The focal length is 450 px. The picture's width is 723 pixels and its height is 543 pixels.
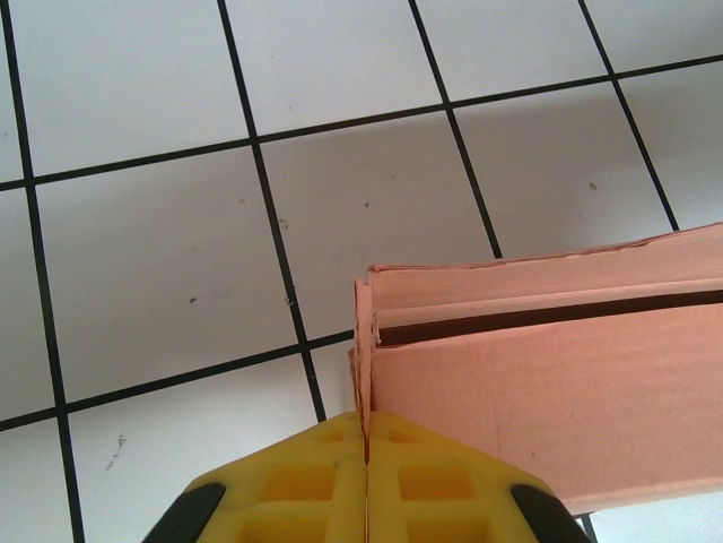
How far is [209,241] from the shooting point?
0.198 metres

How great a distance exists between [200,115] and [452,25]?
13.9cm

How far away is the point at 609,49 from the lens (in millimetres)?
245

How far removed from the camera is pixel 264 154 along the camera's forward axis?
0.209 m

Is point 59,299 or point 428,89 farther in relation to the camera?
point 428,89

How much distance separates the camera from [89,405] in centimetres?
17.9

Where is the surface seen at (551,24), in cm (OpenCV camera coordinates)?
(10.6, -13.7, 24.4)

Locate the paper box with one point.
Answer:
(543, 373)

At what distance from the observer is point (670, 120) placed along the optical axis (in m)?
0.240

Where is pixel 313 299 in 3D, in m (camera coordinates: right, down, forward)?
(-0.020, 0.011, 0.198)

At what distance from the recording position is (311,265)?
20.1 centimetres

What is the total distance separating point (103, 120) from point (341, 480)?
0.673ft

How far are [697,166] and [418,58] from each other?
0.523 feet

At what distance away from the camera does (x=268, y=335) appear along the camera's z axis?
19.3 cm

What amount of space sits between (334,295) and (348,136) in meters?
0.078

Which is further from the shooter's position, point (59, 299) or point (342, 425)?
point (59, 299)

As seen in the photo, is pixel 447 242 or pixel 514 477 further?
pixel 447 242

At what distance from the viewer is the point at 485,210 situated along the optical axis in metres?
0.216
